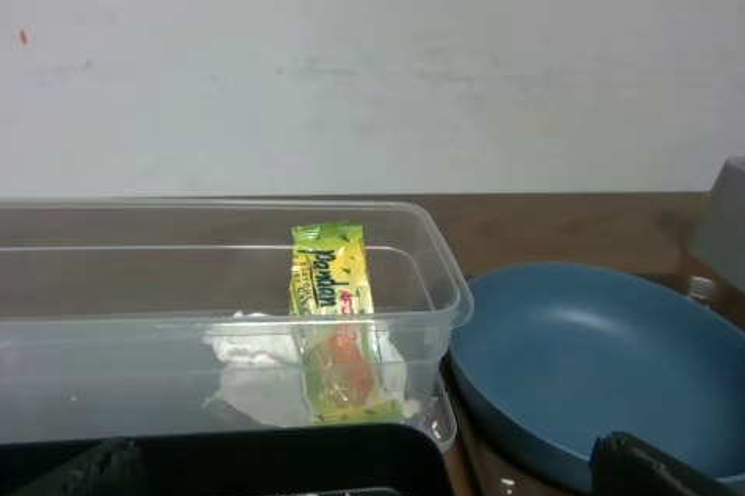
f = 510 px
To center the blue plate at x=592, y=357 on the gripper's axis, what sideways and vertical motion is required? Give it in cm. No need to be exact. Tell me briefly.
It's 17 centimeters right and 14 centimeters down.
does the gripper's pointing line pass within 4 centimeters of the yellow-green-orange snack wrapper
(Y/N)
N
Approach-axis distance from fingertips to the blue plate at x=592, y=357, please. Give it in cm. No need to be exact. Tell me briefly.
About 24 centimeters, forward only.
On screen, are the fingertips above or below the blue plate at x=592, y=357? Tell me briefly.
The fingertips appear below the blue plate at x=592, y=357 in the shot.
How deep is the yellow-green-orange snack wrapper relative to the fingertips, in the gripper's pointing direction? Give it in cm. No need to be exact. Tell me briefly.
21 centimeters forward.
